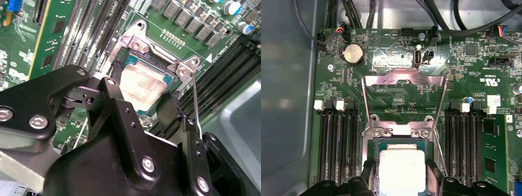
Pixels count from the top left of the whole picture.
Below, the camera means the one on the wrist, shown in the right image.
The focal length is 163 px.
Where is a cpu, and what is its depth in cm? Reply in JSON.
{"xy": [401, 167], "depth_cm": 14.8}
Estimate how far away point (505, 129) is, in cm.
13.0
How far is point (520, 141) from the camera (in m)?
0.16
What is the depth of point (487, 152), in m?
0.15
